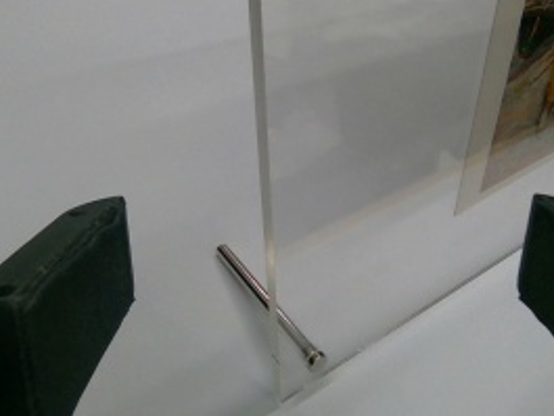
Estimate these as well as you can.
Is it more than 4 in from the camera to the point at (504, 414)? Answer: yes
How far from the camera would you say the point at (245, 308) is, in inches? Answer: 7.4 in
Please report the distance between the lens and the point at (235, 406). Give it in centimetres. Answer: 16.0 cm
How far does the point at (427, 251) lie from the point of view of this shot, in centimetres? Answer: 17.1 cm
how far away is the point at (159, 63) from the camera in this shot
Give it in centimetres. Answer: 30.6 cm
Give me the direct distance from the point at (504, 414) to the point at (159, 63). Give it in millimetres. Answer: 276 mm
